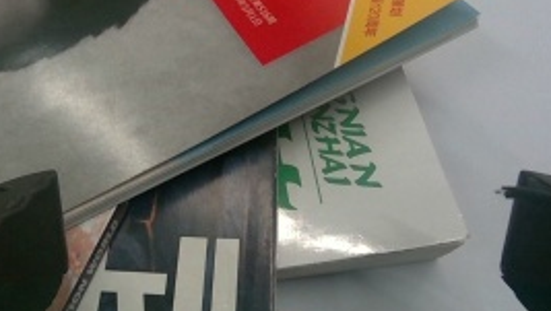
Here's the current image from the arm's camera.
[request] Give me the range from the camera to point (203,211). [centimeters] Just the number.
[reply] 11.1
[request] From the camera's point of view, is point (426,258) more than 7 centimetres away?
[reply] Yep
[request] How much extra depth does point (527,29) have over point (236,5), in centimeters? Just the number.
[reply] 4.8
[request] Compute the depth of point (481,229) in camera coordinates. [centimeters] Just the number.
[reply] 14.2
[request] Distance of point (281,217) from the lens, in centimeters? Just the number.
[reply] 11.9
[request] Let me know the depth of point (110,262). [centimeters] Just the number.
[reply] 10.3
